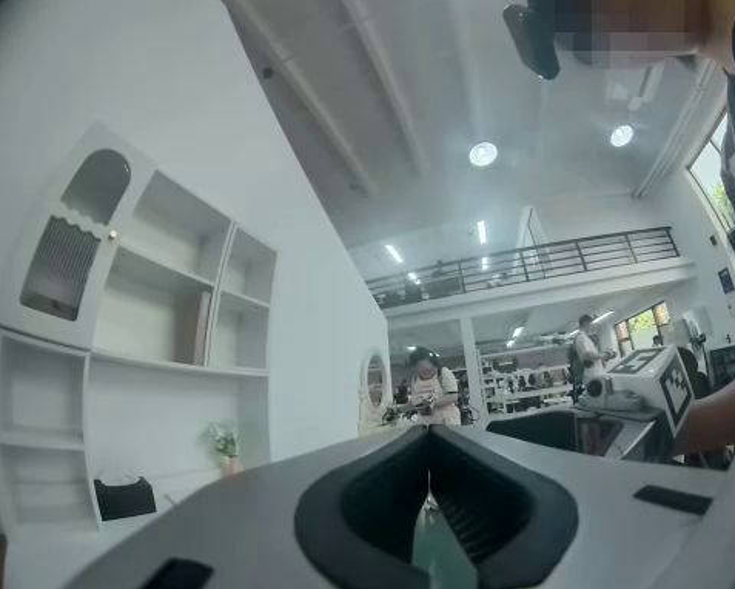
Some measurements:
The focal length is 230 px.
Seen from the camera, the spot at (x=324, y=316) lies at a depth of 1.984 m.
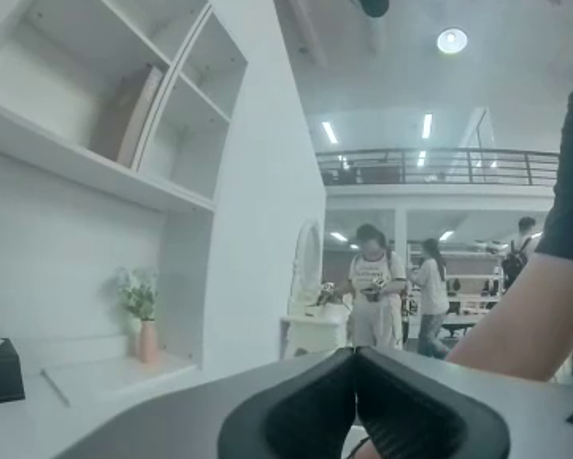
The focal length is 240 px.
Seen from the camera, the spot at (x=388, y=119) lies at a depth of 4.869 m.
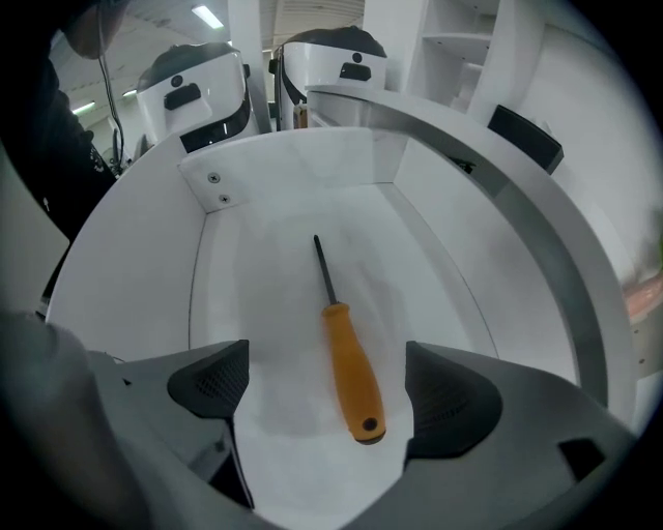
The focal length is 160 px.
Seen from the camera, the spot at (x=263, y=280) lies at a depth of 0.137 m.
